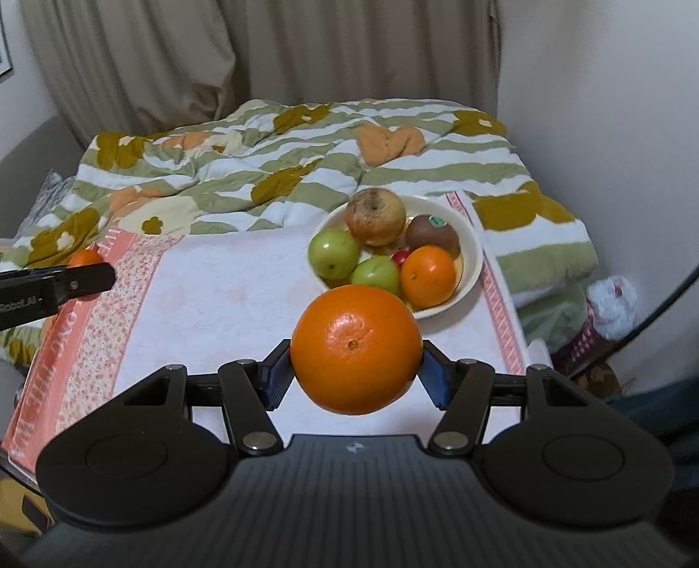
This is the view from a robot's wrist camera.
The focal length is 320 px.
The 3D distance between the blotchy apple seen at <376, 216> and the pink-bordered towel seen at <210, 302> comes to 233 mm.
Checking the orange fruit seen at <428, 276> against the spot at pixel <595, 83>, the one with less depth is the orange fruit seen at <428, 276>.
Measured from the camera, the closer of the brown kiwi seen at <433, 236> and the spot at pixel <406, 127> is the brown kiwi seen at <433, 236>.
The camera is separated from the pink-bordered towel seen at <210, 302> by 388 mm.
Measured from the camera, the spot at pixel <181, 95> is 1173 mm away.
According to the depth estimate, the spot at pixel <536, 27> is 723 mm from the camera.
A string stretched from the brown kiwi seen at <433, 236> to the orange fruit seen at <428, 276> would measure 84 mm.
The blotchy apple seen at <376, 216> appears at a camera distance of 371 mm.
